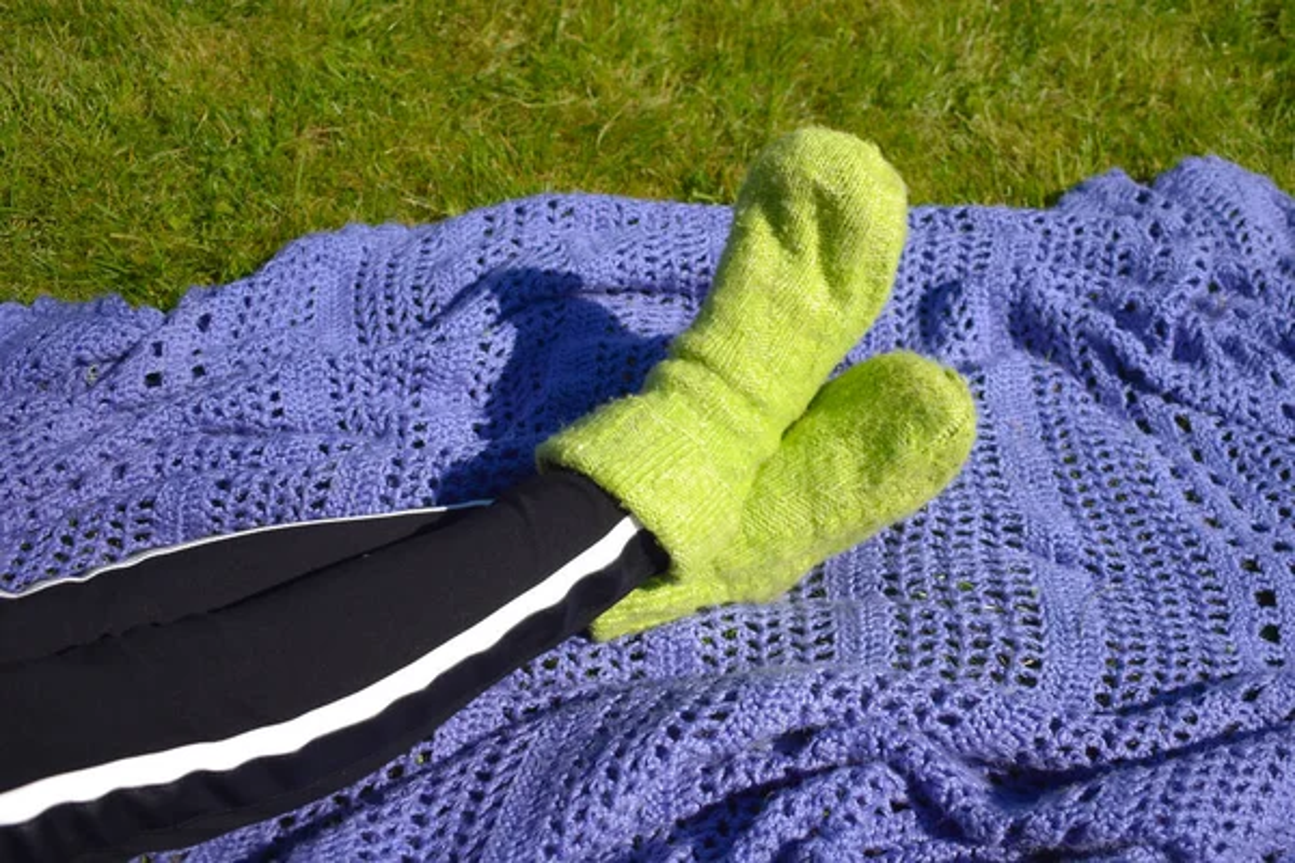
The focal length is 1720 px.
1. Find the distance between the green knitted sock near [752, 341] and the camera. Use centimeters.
Looking through the camera, the green knitted sock near [752, 341] is about 110.5cm away.
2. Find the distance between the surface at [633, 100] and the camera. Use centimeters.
Looking through the camera, the surface at [633, 100] is about 136.7cm away.
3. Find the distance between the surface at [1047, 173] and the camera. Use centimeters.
Looking through the camera, the surface at [1047, 173] is about 136.6cm away.
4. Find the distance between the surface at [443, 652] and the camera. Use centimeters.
Looking through the camera, the surface at [443, 652] is about 98.5cm away.
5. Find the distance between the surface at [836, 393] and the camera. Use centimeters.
Looking through the camera, the surface at [836, 393] is about 114.0cm away.
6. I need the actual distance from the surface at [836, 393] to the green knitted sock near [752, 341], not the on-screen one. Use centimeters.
The surface at [836, 393] and the green knitted sock near [752, 341] are 7.5cm apart.
